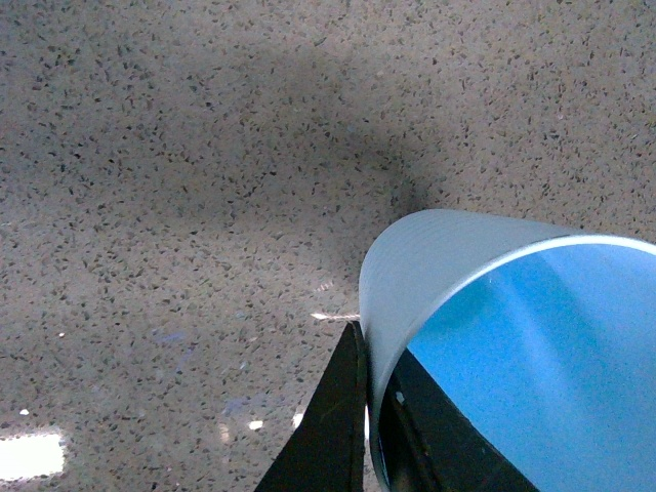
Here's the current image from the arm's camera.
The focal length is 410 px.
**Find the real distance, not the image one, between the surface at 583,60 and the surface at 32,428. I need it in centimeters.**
29.3 cm

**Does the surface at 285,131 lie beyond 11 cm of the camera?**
yes

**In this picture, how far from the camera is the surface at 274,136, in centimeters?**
17.1 cm

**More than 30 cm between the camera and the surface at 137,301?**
no

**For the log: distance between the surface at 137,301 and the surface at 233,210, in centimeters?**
5.3 cm

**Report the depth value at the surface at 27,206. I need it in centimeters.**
15.5 cm

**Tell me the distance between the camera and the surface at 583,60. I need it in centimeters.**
19.7 cm

